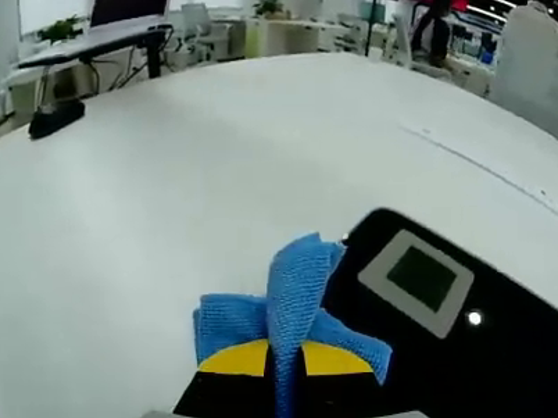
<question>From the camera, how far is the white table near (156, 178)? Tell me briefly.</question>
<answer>About 0.239 m.</answer>
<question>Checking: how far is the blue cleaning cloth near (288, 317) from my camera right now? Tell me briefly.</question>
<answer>Depth: 0.111 m.</answer>
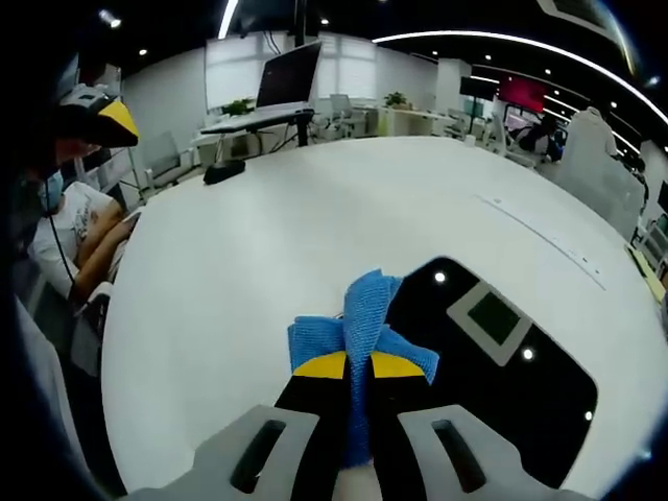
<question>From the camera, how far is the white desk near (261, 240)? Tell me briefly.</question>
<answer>About 0.229 m.</answer>
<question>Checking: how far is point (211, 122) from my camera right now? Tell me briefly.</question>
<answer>Depth: 1.706 m.</answer>
